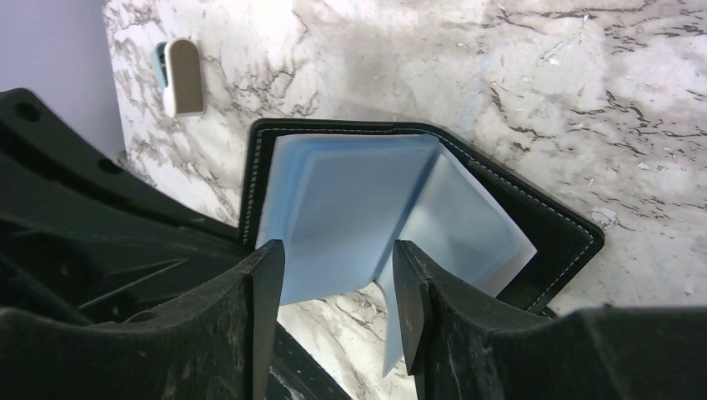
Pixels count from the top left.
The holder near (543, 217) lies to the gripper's right.
